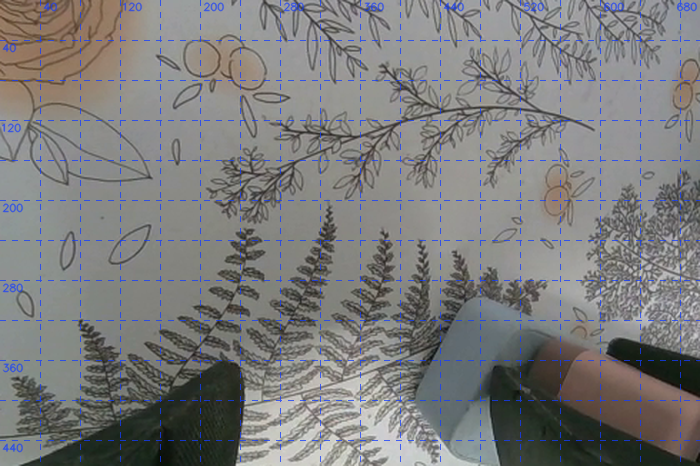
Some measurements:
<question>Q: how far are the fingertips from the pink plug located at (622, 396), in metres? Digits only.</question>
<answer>0.063</answer>
